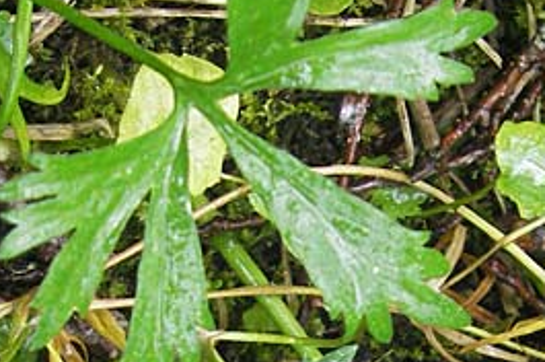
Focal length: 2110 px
Longest side of the green lobed leaf located at (371, 56) — how long in centimeters? No need to be exact. Around 4 cm, longest side.
Do you know how wide the pale yellow-green leaf located at (161, 107) is in centimeters? No need to be exact. Looks like 2 cm.
What is the Euclidean distance between the green lobed leaf located at (371, 56) and the deeply lobed leaf located at (346, 243) in centimeters? No need to be exact. My estimate is 3 cm.
Report the longest visible dimension of the deeply lobed leaf located at (346, 243). In centimeters, please. No need to be exact. Probably 4 cm.
